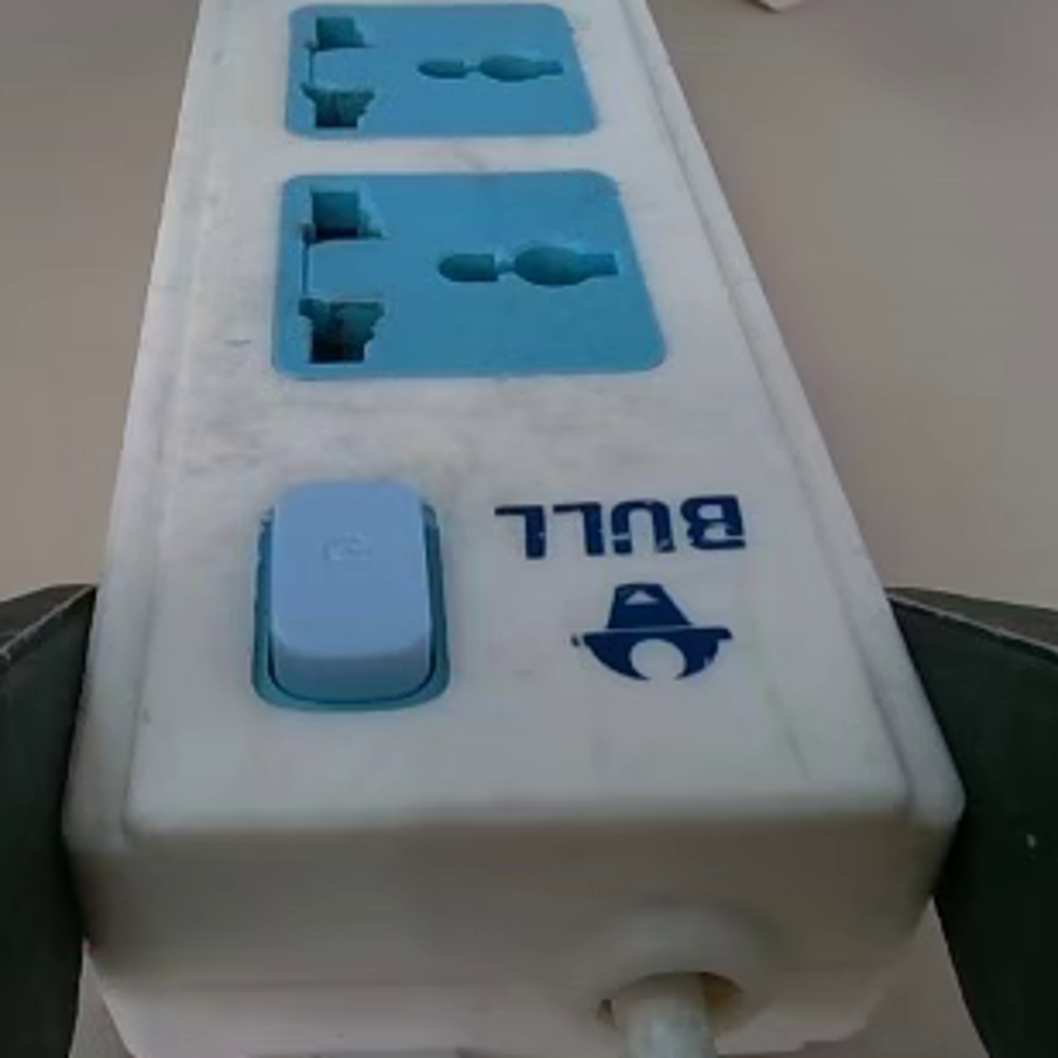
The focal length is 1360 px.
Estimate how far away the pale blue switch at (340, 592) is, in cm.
8.2
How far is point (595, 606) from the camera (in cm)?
8.7
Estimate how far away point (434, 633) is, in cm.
8.5
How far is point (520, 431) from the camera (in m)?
0.10
